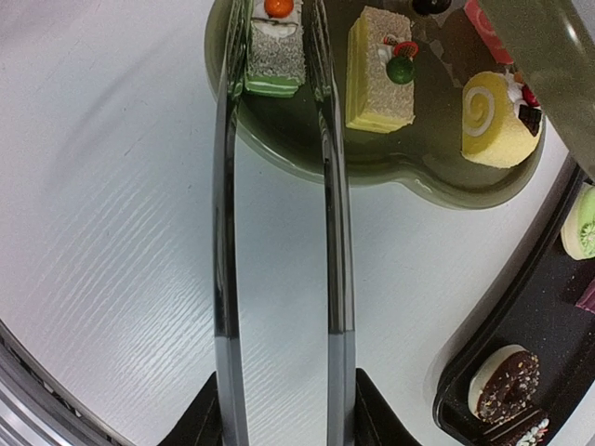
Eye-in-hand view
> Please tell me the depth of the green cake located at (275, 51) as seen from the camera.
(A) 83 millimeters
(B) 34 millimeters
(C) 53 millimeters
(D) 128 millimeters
(D)
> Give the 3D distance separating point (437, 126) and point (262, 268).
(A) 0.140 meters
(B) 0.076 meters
(A)
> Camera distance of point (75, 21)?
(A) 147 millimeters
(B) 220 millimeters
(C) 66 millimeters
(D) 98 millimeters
(A)
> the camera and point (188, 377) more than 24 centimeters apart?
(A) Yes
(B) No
(B)
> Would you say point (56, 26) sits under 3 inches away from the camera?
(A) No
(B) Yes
(A)
